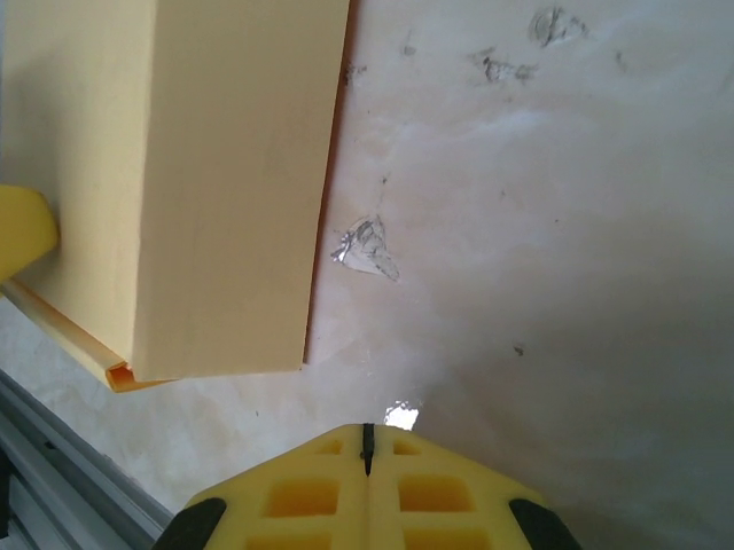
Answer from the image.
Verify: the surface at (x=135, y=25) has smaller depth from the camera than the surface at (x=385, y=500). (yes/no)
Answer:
no
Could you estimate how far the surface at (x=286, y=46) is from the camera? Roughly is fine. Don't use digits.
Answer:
four inches
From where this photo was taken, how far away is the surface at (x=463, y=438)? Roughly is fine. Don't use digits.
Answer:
four inches
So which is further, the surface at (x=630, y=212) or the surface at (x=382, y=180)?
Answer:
the surface at (x=382, y=180)
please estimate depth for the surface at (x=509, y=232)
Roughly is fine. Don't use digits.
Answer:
three inches
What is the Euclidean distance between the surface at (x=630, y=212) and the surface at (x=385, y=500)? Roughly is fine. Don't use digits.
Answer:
two inches
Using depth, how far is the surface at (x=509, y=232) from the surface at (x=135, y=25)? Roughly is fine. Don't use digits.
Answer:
three inches
